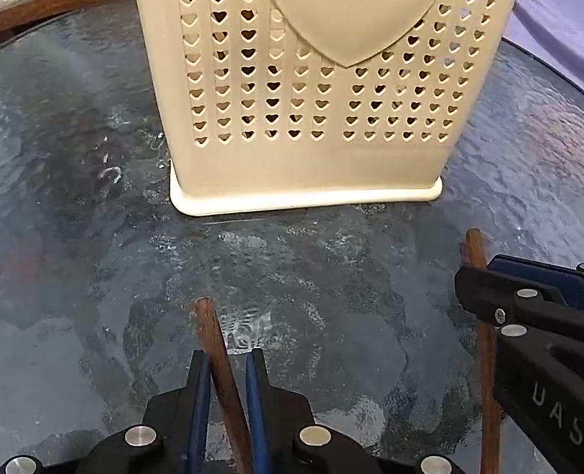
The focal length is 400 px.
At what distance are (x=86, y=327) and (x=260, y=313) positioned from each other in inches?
2.62

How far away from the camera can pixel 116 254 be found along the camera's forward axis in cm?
15.4

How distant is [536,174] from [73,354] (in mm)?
275

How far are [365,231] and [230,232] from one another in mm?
60

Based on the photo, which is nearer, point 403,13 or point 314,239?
point 403,13

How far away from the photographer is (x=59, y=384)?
11.5cm

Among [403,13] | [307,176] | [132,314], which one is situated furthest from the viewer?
[307,176]

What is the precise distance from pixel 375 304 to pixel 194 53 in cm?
11.1

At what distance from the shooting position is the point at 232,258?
6.19 inches

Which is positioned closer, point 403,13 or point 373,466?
point 373,466

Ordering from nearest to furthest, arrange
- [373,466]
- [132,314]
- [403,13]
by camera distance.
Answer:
[373,466] < [403,13] < [132,314]

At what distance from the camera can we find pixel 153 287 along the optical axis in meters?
0.14

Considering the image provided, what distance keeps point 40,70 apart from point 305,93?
0.28 metres

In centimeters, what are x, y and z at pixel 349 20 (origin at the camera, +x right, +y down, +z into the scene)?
(2.0, -6.8, 11.0)

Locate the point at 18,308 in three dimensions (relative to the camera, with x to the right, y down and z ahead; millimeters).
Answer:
(-111, 29, 131)

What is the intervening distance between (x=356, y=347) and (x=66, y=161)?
17.7cm

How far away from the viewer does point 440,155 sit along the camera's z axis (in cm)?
17.0

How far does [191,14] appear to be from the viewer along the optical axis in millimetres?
101

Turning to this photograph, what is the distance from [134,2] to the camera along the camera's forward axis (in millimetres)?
386

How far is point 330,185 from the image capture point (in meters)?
0.17

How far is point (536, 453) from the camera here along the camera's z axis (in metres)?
0.11

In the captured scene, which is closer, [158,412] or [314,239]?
[158,412]

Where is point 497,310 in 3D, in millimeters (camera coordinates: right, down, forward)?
(72, 24, 122)
